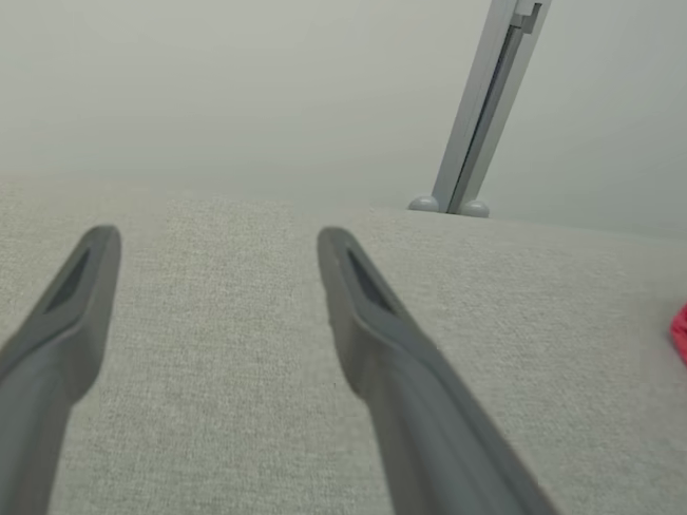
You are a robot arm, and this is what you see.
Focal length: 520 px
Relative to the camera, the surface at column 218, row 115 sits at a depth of 64 cm.
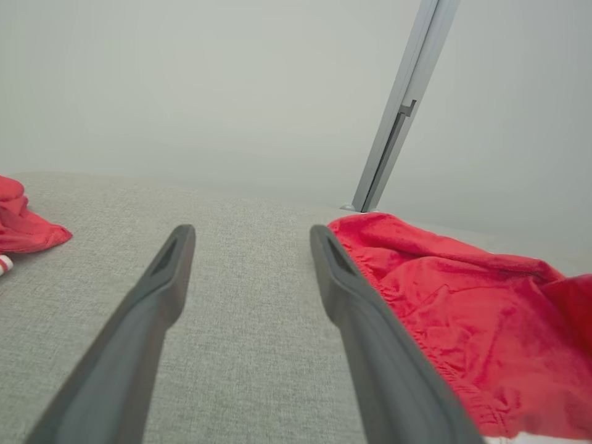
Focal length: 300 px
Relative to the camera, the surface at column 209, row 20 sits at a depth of 54 cm.
